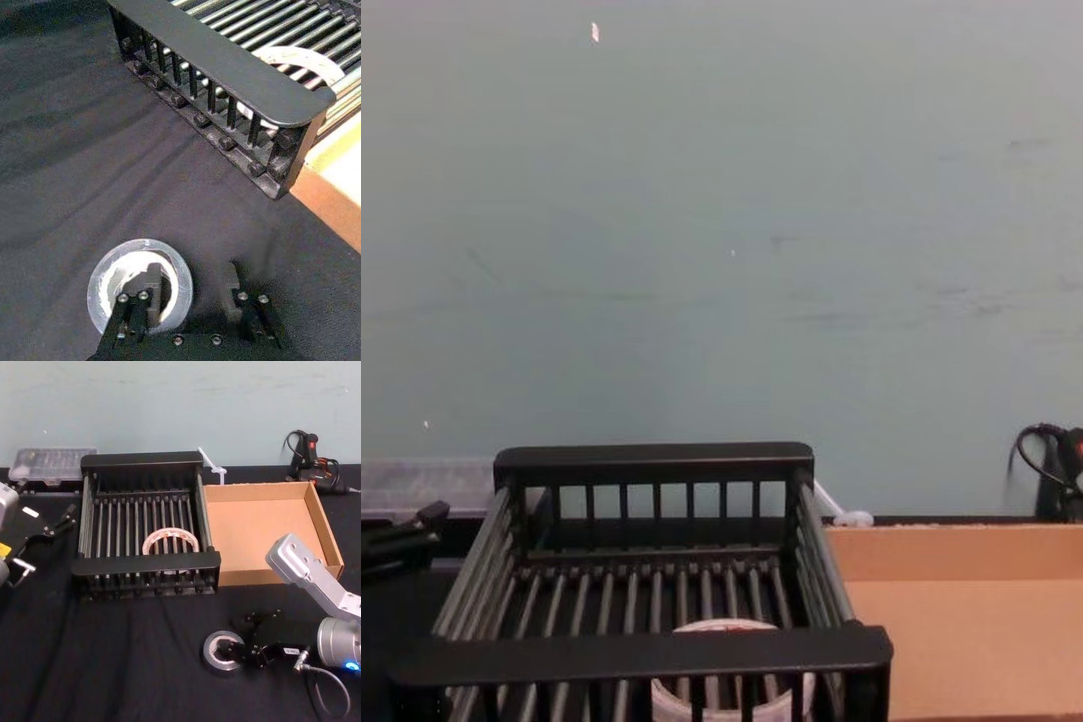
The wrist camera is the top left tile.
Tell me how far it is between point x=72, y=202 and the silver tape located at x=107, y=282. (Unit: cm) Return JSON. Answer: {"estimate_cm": 8.0}
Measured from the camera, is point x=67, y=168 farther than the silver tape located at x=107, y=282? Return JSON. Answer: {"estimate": true}
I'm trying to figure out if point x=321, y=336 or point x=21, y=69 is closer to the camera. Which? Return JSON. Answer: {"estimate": "point x=321, y=336"}
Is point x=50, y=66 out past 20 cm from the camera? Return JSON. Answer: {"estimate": true}
